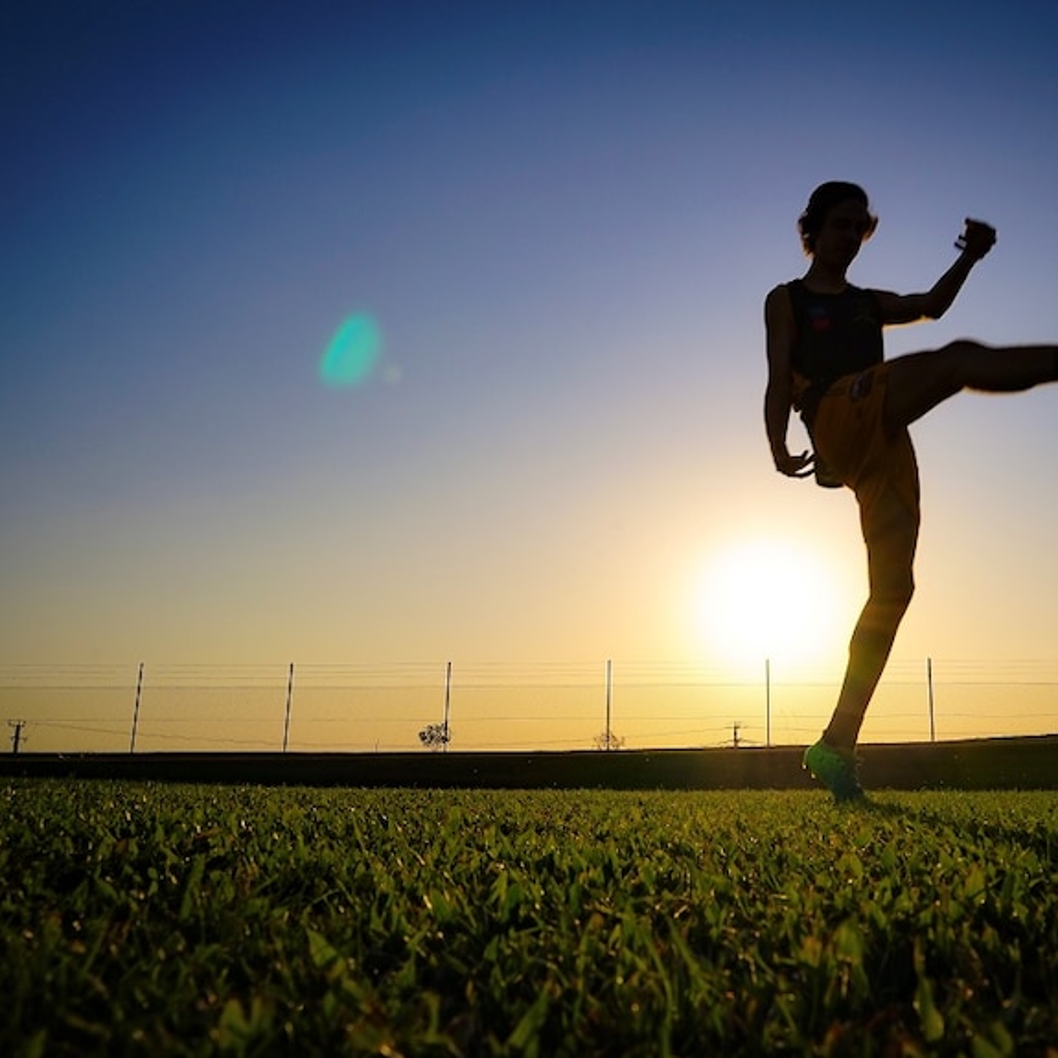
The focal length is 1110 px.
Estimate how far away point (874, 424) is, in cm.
278.5
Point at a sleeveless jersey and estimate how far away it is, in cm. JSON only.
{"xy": [832, 339], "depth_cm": 304.7}
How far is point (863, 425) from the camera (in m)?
2.81
